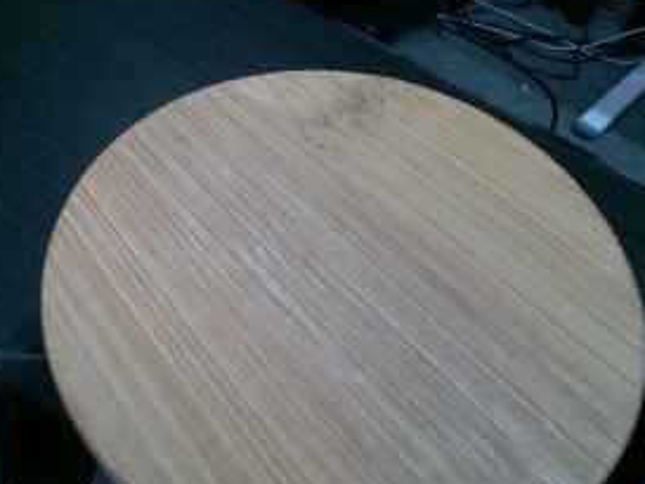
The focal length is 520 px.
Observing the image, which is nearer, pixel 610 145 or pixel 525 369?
pixel 525 369

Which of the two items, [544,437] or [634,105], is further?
[634,105]

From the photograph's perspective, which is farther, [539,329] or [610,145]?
[610,145]

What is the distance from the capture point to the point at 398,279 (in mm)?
73

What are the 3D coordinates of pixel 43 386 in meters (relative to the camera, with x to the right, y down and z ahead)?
(-0.041, 0.021, 0.071)

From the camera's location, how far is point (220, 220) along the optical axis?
0.076 meters

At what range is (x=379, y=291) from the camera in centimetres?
7.2

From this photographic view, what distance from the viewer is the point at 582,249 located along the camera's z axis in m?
0.079

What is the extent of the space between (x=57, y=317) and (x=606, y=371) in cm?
7.1

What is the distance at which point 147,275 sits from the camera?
6.9 cm

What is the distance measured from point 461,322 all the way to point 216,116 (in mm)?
51

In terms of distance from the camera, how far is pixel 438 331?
70 mm

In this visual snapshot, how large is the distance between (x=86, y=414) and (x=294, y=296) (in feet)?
0.100

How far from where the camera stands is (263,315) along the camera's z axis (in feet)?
0.224

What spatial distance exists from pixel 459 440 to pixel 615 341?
26 mm

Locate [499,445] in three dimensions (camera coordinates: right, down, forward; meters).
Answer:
(0.021, 0.024, 0.063)

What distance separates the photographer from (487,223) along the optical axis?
0.080 m

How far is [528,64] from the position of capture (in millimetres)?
1872

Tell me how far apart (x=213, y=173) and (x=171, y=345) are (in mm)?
29

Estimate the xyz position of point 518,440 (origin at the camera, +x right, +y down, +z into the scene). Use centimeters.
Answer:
(2.3, 2.4, 6.4)
